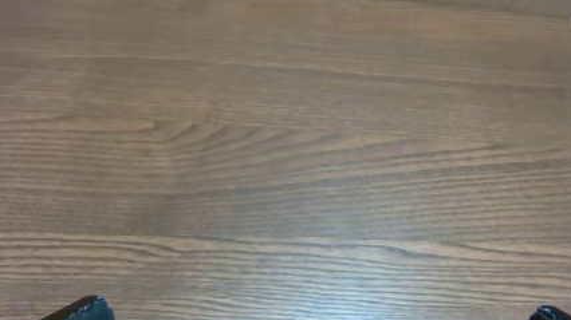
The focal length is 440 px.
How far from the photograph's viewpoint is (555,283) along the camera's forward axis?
372mm

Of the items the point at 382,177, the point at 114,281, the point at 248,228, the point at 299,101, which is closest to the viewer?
the point at 114,281

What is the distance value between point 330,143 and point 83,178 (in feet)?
0.745

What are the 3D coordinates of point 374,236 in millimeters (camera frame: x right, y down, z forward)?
(80, 68, 384)

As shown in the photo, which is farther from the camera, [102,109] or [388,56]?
[388,56]

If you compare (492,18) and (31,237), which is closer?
(31,237)

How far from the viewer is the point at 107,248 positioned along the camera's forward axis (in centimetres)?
35.7

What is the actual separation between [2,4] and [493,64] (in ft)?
1.908

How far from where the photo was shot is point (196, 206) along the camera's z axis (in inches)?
15.15

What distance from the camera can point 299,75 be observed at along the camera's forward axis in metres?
0.490

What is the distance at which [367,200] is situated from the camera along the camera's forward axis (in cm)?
40.5

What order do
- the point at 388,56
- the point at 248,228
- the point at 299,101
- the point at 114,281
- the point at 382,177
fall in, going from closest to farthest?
the point at 114,281, the point at 248,228, the point at 382,177, the point at 299,101, the point at 388,56

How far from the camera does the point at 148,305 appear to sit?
334mm

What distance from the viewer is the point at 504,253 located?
0.385m

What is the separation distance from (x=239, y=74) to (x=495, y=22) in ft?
1.233

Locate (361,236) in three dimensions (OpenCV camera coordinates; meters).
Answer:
(0.068, 0.068, 0.383)

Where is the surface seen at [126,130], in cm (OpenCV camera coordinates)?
(-14.9, -2.8, 42.5)

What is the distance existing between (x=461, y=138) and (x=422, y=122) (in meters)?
0.046

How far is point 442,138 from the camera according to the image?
1.503 ft

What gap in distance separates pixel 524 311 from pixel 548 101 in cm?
28.2

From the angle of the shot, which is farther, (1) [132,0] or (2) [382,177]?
(1) [132,0]

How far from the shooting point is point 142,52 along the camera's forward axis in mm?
485

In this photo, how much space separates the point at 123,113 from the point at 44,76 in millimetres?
92
